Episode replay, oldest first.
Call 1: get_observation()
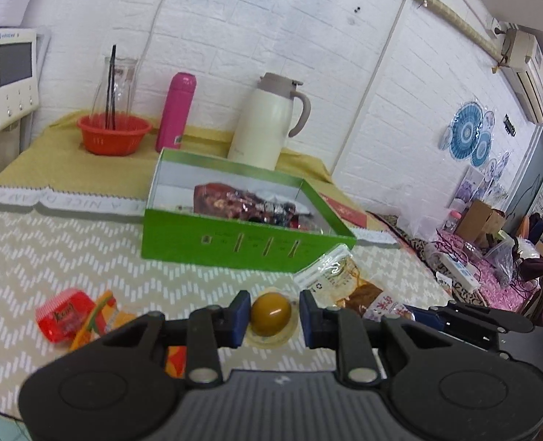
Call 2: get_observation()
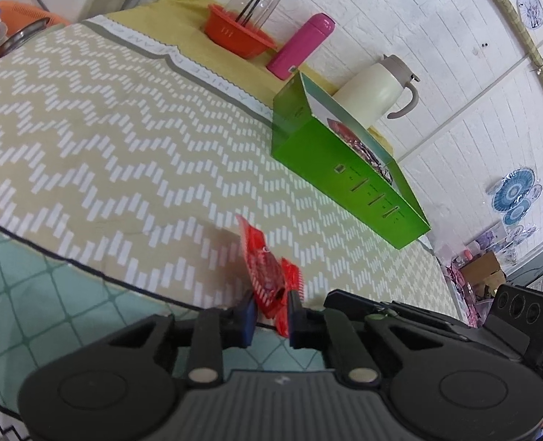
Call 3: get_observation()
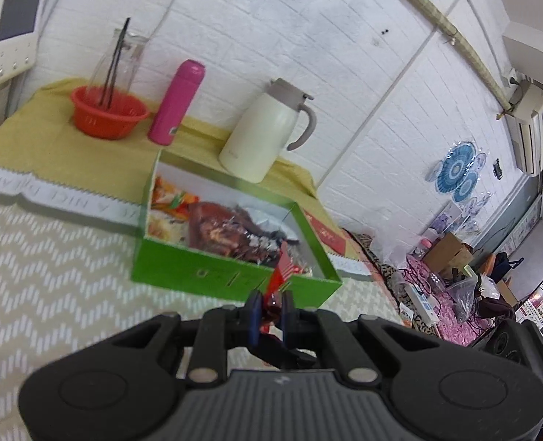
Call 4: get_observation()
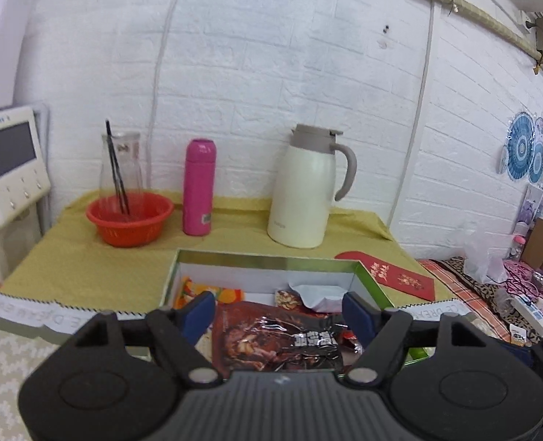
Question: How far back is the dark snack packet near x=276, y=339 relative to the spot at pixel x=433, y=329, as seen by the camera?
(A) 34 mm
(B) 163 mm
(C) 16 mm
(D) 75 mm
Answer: (B) 163 mm

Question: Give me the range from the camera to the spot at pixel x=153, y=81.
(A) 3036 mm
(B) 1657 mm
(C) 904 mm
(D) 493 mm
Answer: (D) 493 mm

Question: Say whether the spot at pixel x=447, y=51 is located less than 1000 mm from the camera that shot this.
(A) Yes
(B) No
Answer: (A) Yes

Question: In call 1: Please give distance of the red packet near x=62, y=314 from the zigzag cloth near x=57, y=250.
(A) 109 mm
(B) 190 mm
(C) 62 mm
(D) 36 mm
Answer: (A) 109 mm

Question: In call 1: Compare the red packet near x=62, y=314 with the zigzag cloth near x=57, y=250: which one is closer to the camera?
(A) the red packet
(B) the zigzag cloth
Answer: (A) the red packet

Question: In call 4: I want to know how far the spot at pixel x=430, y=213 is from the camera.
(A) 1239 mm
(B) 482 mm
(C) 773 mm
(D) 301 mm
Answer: (C) 773 mm

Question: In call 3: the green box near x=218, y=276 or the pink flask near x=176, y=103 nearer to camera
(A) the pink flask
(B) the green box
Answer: (B) the green box

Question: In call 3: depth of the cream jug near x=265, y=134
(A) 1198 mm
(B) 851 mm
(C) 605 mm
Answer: (C) 605 mm

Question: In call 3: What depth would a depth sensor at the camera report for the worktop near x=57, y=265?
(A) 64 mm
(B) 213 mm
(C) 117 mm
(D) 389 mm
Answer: (B) 213 mm

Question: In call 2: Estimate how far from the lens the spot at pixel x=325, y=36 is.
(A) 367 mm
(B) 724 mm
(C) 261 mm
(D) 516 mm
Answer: (D) 516 mm

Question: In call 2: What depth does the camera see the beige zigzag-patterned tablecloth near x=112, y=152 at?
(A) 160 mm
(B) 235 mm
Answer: (A) 160 mm

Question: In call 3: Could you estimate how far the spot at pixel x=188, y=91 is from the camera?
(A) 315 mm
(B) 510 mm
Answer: (B) 510 mm

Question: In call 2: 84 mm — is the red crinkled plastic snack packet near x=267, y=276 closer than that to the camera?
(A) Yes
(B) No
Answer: (B) No

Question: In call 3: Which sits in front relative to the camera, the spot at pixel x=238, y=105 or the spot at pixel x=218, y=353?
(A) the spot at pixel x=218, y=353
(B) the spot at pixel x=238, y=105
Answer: (A) the spot at pixel x=218, y=353

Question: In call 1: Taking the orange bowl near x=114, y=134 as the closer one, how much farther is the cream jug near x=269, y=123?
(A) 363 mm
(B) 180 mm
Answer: (B) 180 mm

